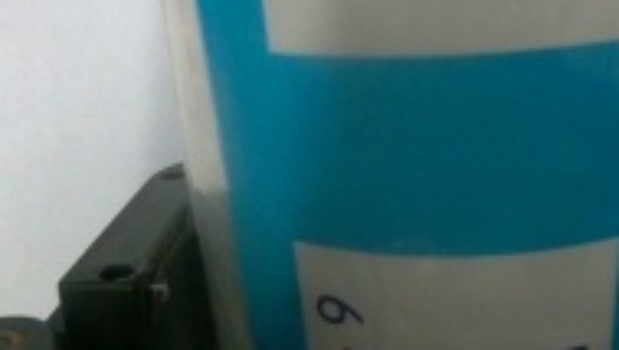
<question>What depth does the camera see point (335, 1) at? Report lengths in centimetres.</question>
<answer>4.5 centimetres.</answer>
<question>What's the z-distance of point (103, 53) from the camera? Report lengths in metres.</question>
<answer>0.121 metres.</answer>
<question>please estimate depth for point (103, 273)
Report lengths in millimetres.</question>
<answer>68 millimetres.</answer>
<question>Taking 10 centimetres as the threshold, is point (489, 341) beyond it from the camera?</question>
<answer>No.</answer>
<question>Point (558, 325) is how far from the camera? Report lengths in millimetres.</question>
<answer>54 millimetres.</answer>
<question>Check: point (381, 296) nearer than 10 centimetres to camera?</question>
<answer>Yes.</answer>
